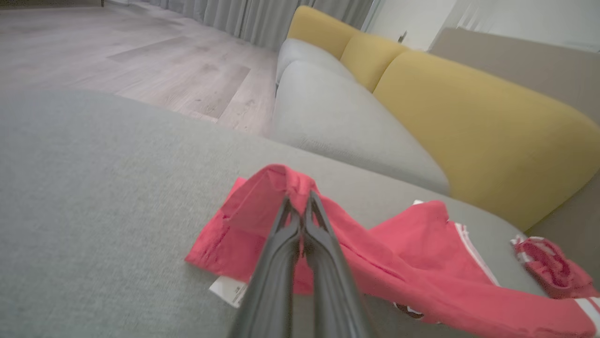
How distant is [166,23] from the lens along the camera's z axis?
7.578 ft

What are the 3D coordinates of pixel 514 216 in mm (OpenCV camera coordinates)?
(684, 116, 705)

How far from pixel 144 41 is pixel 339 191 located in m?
2.073

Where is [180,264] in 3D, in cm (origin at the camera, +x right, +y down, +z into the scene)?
(-9.8, 7.0, 18.7)

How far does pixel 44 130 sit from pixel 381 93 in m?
1.545

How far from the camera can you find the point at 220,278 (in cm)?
18.9

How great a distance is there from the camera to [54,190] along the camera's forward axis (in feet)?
0.641

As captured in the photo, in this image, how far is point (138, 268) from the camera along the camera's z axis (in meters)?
0.173

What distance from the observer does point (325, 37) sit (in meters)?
2.441

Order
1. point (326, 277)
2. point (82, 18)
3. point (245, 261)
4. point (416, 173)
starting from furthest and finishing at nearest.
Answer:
point (82, 18), point (416, 173), point (245, 261), point (326, 277)

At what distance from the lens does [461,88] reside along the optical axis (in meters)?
0.869

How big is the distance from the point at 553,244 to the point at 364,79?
156.8cm

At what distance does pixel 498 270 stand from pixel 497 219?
30.7cm

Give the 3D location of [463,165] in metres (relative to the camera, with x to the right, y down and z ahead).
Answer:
(0.550, -0.049, 0.760)

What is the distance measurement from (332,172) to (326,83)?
2.488 ft

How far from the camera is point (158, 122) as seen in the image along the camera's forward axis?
13.35 inches

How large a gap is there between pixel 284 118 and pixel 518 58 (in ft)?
3.616

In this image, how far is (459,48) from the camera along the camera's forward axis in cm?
133.1

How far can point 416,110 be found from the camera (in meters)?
1.078

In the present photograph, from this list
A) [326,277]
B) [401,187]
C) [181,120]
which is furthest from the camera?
[401,187]

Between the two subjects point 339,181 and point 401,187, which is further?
point 401,187

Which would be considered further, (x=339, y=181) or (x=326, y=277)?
(x=339, y=181)

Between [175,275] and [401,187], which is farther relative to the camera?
[401,187]
